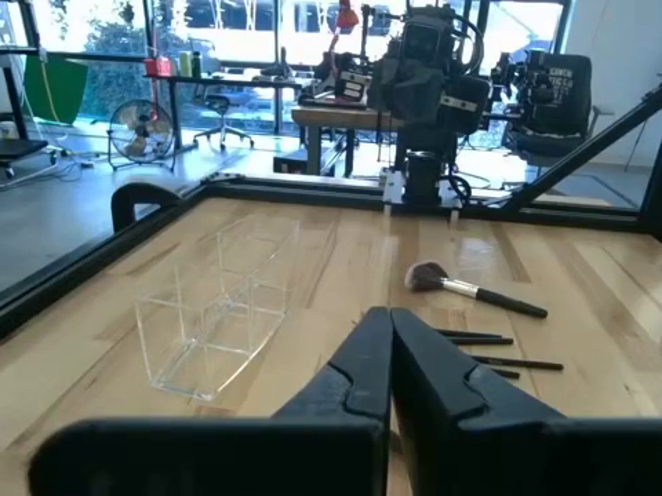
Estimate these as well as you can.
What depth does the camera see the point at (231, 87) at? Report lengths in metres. 3.916 m
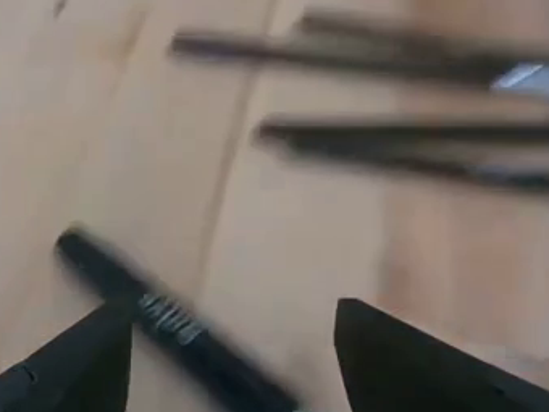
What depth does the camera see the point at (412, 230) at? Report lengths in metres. 0.150 m
